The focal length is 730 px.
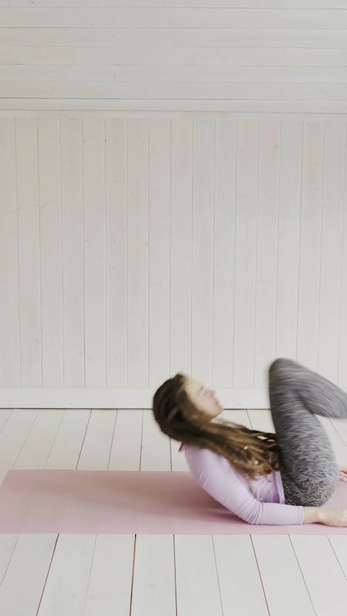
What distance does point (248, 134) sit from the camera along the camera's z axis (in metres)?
4.00

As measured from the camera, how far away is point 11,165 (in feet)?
13.1

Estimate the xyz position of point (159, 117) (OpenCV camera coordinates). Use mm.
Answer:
(-74, -1043, 3963)

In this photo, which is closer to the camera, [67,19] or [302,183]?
[67,19]

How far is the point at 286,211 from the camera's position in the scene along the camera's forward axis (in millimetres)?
4062

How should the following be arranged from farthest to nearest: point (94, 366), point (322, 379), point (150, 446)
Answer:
point (94, 366)
point (150, 446)
point (322, 379)

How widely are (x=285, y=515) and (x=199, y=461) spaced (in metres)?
0.36

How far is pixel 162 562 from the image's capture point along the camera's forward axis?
235 centimetres

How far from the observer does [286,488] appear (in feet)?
8.61

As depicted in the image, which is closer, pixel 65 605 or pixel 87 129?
pixel 65 605

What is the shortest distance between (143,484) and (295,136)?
211cm

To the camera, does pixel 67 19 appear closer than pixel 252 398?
Yes

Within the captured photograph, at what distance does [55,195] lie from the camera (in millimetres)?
4023

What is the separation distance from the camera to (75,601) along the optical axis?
6.99ft

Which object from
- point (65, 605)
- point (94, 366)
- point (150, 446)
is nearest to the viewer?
point (65, 605)

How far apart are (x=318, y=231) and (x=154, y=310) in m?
1.03

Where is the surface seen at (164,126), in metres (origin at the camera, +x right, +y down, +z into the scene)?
(-0.05, -1.00, 3.98)

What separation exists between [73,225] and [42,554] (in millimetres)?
2085

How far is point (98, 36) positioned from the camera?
9.40 feet

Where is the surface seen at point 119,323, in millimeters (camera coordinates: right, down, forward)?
(-307, 87, 4133)

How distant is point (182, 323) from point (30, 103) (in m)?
1.45

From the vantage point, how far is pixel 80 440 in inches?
142

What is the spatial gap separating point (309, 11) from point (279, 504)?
5.88 feet
